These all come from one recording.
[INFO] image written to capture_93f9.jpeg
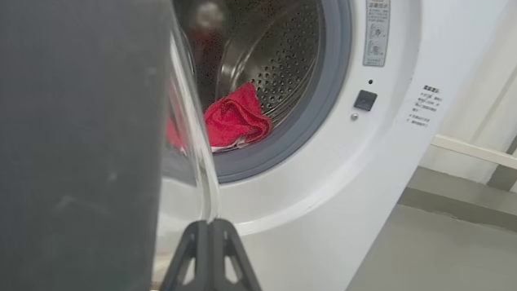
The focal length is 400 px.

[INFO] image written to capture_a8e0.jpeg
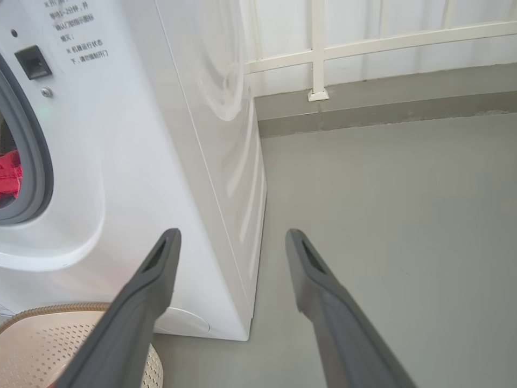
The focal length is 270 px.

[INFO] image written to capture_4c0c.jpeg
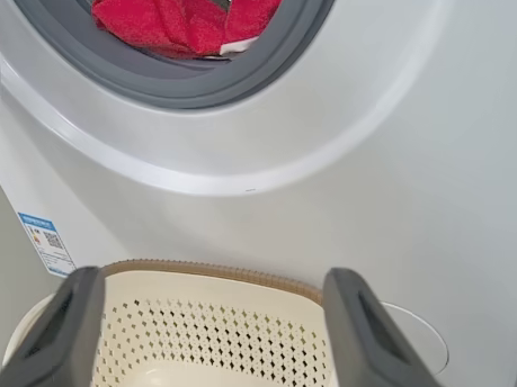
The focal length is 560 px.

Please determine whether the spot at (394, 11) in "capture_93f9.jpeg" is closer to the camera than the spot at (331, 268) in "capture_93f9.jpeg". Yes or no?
yes
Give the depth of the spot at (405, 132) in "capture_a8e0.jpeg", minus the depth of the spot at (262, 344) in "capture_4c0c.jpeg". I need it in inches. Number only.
11.6
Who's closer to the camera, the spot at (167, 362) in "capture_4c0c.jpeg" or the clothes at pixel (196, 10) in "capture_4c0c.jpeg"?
clothes at pixel (196, 10) in "capture_4c0c.jpeg"
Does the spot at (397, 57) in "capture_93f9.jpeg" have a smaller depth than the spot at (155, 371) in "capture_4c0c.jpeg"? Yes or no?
yes
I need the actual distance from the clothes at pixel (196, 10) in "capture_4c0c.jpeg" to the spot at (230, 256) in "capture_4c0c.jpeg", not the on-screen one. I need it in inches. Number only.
9.1
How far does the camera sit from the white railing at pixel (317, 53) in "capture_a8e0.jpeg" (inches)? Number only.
35.0
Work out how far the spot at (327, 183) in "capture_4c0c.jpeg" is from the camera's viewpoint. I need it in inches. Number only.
16.7
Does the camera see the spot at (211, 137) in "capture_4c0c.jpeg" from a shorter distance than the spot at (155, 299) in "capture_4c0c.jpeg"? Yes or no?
yes
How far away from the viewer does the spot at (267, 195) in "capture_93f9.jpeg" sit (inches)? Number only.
21.0
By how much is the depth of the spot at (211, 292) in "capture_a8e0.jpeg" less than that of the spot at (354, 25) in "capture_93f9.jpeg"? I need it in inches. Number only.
5.1
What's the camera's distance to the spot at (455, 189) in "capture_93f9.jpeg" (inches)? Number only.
57.5
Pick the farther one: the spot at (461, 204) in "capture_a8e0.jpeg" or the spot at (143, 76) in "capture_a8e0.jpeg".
spot at (461, 204) in "capture_a8e0.jpeg"
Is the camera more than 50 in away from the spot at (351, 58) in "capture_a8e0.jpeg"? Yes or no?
no
